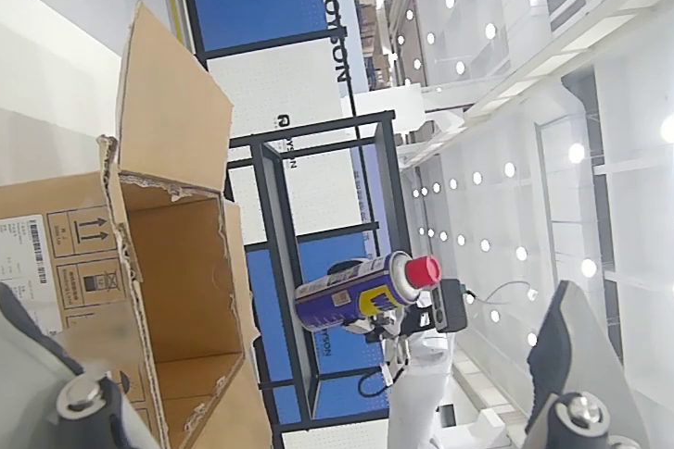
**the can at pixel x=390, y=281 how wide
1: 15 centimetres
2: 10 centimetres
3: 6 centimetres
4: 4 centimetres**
3

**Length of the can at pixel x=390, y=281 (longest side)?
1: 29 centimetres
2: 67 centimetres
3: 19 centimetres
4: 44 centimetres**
3

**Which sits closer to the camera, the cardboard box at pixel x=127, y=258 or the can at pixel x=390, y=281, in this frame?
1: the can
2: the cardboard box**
2

